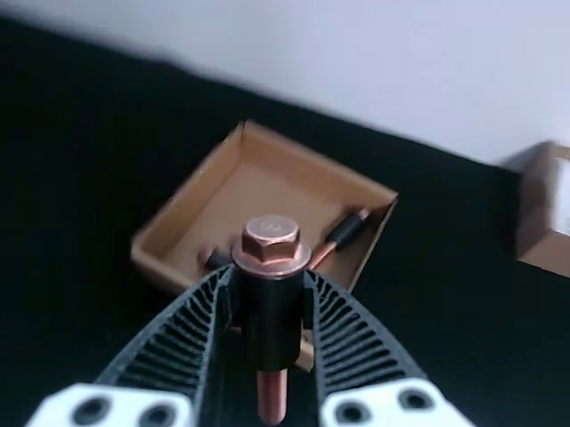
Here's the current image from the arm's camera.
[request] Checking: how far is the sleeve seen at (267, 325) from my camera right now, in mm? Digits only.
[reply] 122
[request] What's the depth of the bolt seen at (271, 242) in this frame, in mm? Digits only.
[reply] 114
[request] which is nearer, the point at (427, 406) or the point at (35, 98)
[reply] point at (427, 406)
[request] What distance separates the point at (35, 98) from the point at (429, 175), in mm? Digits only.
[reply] 417
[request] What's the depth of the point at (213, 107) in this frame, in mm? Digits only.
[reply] 440
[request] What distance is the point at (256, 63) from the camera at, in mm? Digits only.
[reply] 428
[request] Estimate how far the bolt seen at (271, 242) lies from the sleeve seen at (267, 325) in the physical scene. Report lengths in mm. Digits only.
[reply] 27
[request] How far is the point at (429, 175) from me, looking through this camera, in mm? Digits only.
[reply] 409
